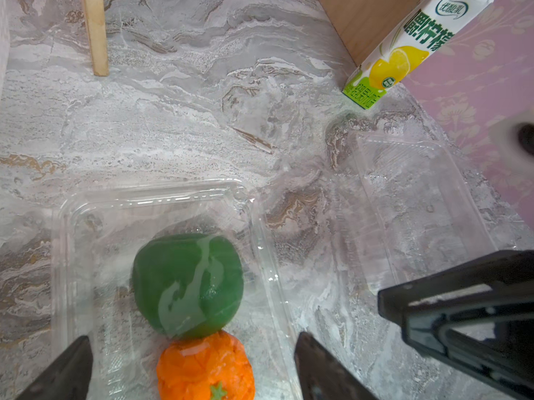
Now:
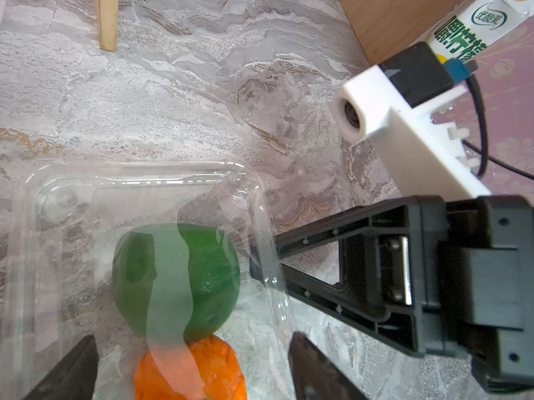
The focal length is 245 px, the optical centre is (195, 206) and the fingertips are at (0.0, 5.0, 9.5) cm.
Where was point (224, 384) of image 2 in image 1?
[233, 371]
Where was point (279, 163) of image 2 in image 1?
[265, 162]
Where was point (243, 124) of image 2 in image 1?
[229, 129]
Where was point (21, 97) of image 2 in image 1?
[28, 126]
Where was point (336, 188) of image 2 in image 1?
[321, 180]
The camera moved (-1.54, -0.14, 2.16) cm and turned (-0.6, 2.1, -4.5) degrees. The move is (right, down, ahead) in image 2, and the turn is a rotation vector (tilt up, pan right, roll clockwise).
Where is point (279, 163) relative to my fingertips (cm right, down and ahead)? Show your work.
In image 1: (265, 162)
Lens distortion: small
Without the rotation = (265, 162) rotated by (0.6, -2.1, 4.5) degrees = (259, 165)
Disparity in x = 259 - 279 = -20 px
Pixels from centre = 259 - 195 = 64 px
Depth = (focal length * move right - pixels from centre * move ahead) / disparity = (245 * (-1.54) - 64 * 2.16) / (-20) = (-377.3 - 138.24) / (-20) = -515.54 / (-20) = 25.8 cm
Right of the camera ≈ 8.9 cm
Down from the camera ≈ -4.3 cm
Offset = (right, down, depth) - fingertips = (8.9, -4.3, 25.8) - (0.0, 5.0, 9.5) = (8.9, -9.3, 16.3) cm
Between the fingers? no
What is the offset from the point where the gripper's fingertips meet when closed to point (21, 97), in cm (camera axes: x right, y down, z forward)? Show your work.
In image 1: (28, 126)
Lens distortion: small
Without the rotation = (28, 126) rotated by (0.6, -2.1, 4.5) degrees = (21, 107)
Disparity in y = 107 - 97 = 10 px
Pixels from centre = 107 - 206 = -99 px
Depth = (focal length * move down - pixels from centre * move ahead) / disparity = (245 * (-0.14) - (-99) * 2.16) / 10 = (-34.3 - (-213.84)) / 10 = 179.54 / 10 = 18.0 cm
Right of the camera ≈ -12.8 cm
Down from the camera ≈ -7.6 cm
Offset = (right, down, depth) - fingertips = (-12.8, -7.6, 18.0) - (0.0, 5.0, 9.5) = (-12.8, -12.6, 8.5) cm
Between the fingers? no
